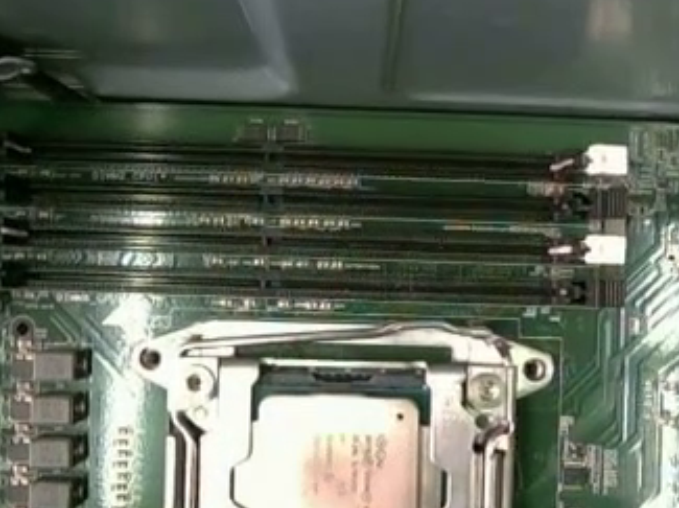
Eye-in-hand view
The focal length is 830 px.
Operator: Need to know the nearer one: pixel column 42, row 406 or pixel column 481, row 36. Tell me briefly.
Robot: Closer: pixel column 481, row 36
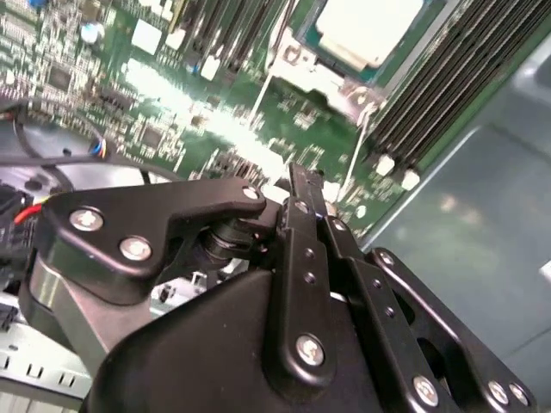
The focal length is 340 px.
Operator: Need to know the nearer one: pixel column 322, row 132 or pixel column 505, row 353. Tell me briefly.
Robot: Closer: pixel column 505, row 353
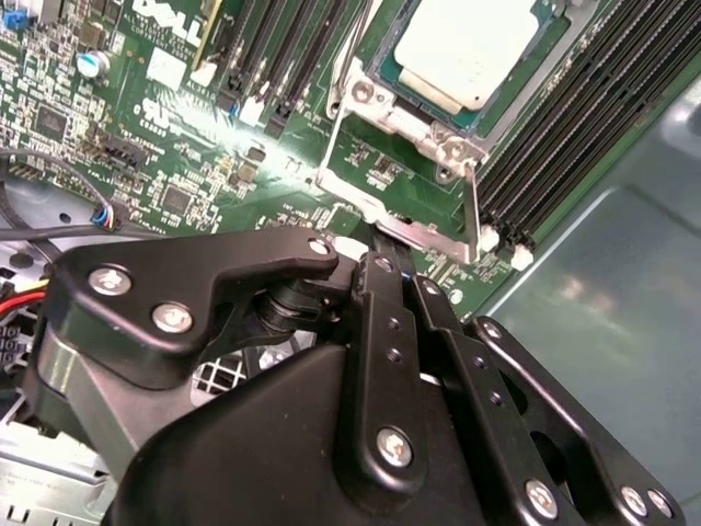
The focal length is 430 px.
Operator: Need to know the nearer one: pixel column 508, row 258 or pixel column 392, row 78. Tell me briefly.
Robot: Closer: pixel column 392, row 78
